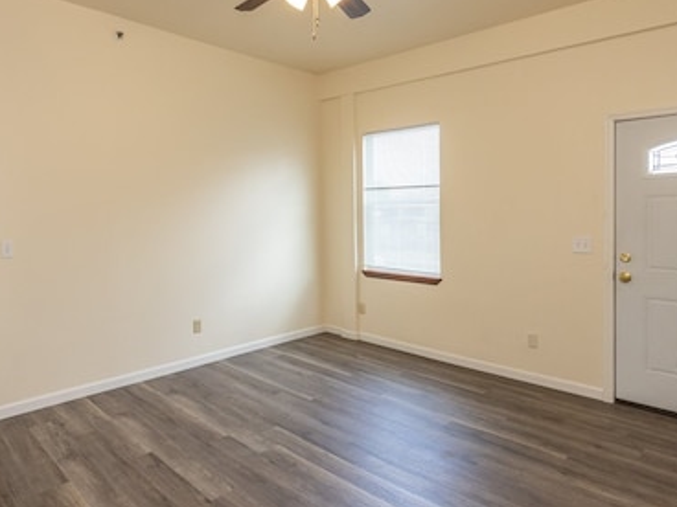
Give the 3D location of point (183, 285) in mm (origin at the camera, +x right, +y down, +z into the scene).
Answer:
(-1411, 281, 4195)

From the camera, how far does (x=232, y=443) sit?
2960 millimetres

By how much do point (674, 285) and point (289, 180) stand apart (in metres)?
3.36

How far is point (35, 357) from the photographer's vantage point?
10.7 feet

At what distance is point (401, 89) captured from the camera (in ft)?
15.9

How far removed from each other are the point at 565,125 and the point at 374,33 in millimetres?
1709

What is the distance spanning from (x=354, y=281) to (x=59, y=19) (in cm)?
365

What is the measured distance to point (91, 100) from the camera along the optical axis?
3.45 metres

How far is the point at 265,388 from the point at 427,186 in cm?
245

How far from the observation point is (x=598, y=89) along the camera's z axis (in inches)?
150

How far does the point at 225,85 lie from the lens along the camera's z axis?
4.46 meters

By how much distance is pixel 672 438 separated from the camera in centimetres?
335

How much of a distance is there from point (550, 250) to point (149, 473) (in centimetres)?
334

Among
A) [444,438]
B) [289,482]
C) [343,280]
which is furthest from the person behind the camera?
[343,280]

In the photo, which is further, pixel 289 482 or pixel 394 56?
pixel 394 56

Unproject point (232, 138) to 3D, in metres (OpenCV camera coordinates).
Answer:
(-1.05, -1.13, 4.56)

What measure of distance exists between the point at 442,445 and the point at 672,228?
7.18 ft

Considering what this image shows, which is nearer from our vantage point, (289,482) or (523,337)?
(289,482)

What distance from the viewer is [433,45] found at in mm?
4513

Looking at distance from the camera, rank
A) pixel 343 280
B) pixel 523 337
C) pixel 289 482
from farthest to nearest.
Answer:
pixel 343 280 > pixel 523 337 > pixel 289 482

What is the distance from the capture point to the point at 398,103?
487 cm

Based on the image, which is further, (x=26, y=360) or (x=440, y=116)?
(x=440, y=116)

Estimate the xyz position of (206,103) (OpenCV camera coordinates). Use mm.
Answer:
(-1238, -1399, 4308)
